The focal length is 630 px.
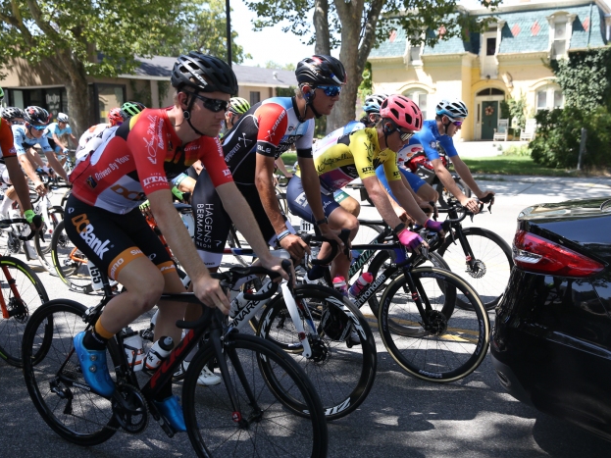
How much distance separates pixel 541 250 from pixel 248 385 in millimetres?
1669

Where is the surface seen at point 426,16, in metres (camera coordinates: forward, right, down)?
(19.29, 3.69, -6.51)

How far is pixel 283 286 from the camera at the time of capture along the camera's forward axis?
3906mm

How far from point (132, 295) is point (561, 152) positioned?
20.7 metres

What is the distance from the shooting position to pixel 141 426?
3394mm

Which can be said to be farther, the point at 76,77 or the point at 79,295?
the point at 76,77

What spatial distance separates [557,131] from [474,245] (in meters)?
17.3

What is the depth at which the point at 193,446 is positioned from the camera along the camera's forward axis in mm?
3224

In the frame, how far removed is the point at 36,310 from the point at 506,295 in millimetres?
2780

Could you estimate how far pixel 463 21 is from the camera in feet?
66.5

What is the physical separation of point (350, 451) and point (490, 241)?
313 cm

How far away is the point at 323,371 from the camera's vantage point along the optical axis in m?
4.24

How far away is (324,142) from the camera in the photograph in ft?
18.8

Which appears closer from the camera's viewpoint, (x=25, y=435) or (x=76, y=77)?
(x=25, y=435)

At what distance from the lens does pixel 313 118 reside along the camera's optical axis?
4.70 m

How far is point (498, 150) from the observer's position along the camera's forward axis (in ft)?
109

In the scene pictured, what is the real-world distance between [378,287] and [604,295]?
6.89ft

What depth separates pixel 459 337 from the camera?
527 cm

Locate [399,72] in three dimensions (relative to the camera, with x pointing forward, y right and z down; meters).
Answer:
(43.81, 6.54, -10.89)

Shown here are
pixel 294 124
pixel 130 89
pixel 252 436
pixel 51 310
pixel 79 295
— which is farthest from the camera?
pixel 130 89

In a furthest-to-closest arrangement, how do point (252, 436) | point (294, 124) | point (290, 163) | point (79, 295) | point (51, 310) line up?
point (290, 163) > point (79, 295) > point (294, 124) > point (51, 310) > point (252, 436)

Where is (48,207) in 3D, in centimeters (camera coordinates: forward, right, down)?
(920, -370, -31)

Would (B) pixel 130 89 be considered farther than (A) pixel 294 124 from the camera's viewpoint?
Yes
